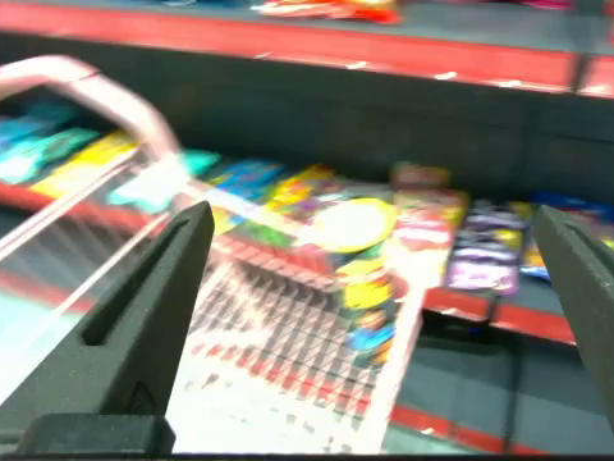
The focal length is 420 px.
depth from camera for the can @ (365, 277) -> 40.9 cm
Depth of the surface at (522, 377) from the viewer? -> 96.6 cm
How far off is the surface at (149, 286) from whoever took this picture? -> 9.3 cm
Going by depth from the camera, is the surface at (100, 154) the nearer one relative to the surface at (393, 97)? True or false? -> false
What's the depth to the surface at (587, 164)? -> 76.0 cm
distance camera the surface at (472, 181) -> 88.5 cm
